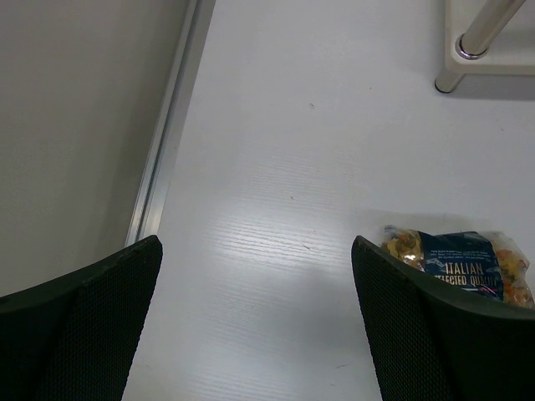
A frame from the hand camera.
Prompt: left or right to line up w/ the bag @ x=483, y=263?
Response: right

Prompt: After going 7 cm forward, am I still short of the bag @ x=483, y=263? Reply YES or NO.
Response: NO

